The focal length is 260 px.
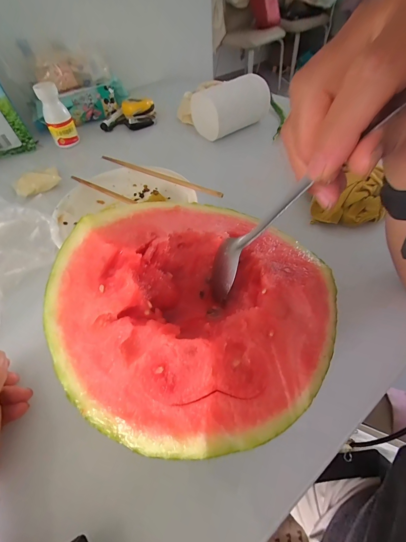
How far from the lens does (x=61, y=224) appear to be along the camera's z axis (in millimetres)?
382

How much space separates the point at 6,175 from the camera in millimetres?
511

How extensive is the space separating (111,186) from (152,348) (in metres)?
0.364

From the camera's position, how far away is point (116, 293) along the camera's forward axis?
18.0cm

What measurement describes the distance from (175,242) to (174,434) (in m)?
0.137

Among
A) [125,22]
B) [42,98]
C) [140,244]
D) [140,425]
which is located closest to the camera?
[140,425]

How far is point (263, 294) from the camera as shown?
0.620 feet

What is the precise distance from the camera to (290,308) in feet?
0.620

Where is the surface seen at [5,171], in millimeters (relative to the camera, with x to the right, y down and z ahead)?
(-385, -194, 514)

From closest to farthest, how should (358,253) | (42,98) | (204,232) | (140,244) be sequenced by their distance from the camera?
1. (140,244)
2. (204,232)
3. (358,253)
4. (42,98)

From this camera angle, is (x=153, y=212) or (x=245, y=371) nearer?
(x=245, y=371)

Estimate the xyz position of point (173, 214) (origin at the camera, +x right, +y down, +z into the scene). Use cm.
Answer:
(-2.7, -5.1, 23.7)

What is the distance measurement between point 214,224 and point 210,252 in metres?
0.031

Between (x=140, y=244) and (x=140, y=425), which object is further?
(x=140, y=244)

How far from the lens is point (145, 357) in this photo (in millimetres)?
163

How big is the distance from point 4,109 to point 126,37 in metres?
0.316

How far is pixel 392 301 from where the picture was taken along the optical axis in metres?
0.324

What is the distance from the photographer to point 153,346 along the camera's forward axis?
16.3 centimetres

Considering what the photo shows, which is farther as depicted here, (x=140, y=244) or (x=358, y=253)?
(x=358, y=253)

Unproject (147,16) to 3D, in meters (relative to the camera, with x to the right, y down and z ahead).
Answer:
(-0.113, -0.513, 0.533)

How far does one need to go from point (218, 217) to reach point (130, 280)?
10.7cm

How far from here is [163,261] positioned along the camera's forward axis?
0.208 meters

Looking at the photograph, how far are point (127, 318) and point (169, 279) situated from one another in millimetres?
51
